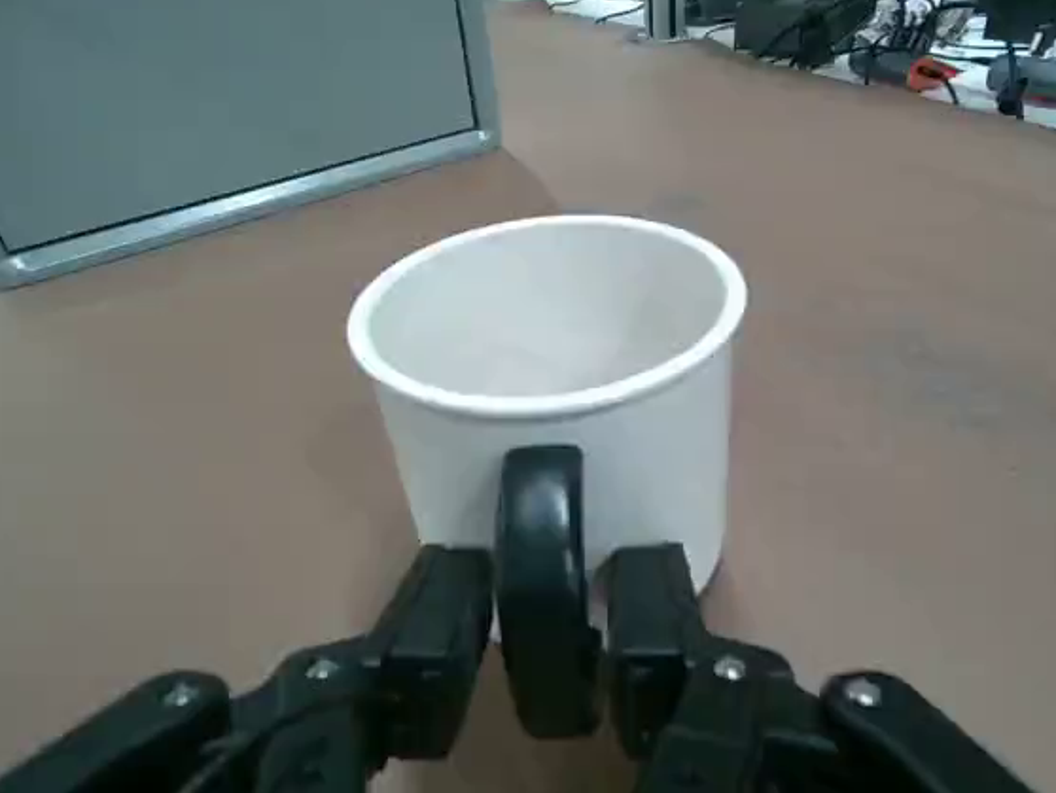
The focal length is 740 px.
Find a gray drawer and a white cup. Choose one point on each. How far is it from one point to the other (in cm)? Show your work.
Gray drawer: pixel (165, 76), depth: about 43.1 cm
White cup: pixel (581, 332), depth: about 22.7 cm
Offset across the image: about 29.7 cm
Depth offset = 43.1 - 22.7 = 20.4 cm
Distance = sqrt(offset across the image^2 + depth offset^2) = sqrt(29.7^2 + 20.4^2) = 36.0 cm
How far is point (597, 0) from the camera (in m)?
1.359
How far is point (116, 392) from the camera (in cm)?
31.4
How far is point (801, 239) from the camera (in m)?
0.399
